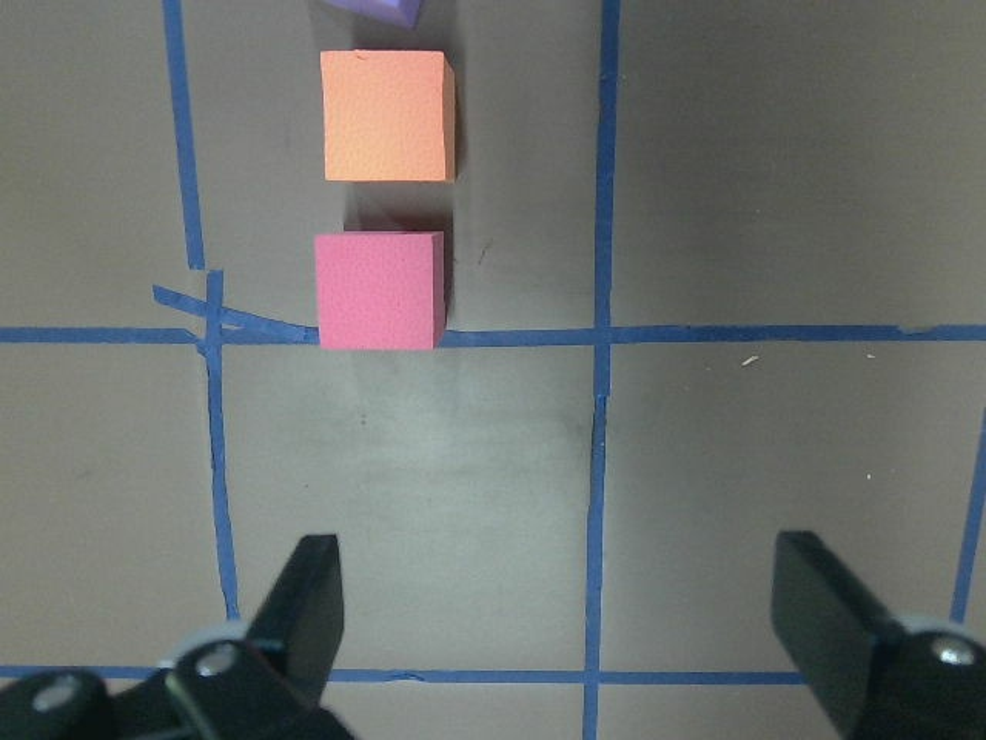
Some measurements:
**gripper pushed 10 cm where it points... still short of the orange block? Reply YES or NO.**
YES

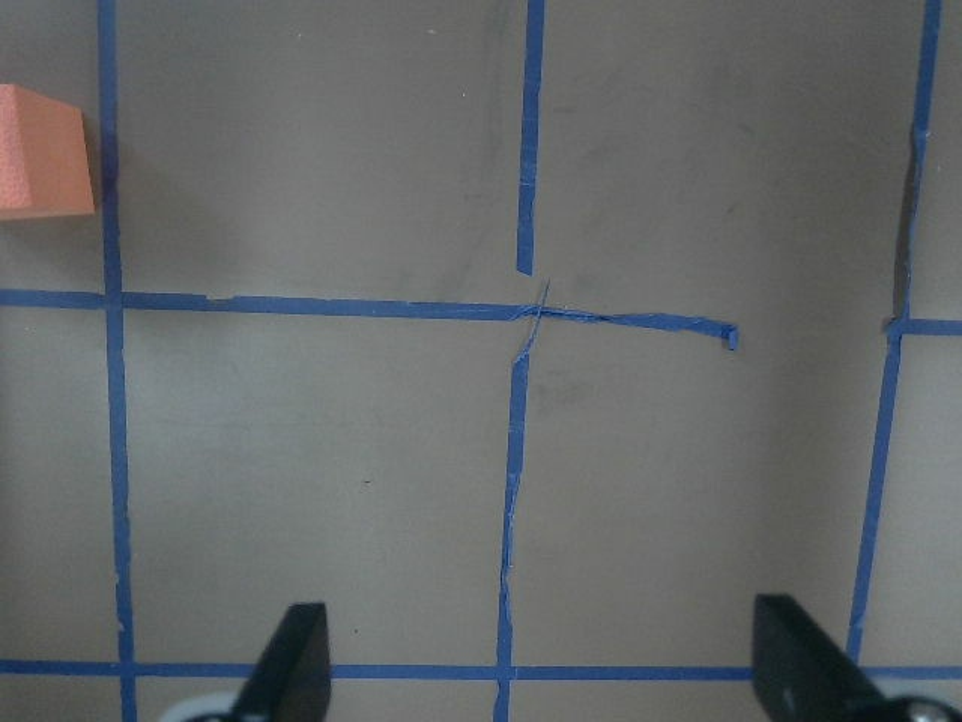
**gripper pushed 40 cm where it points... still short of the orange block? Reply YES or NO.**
NO

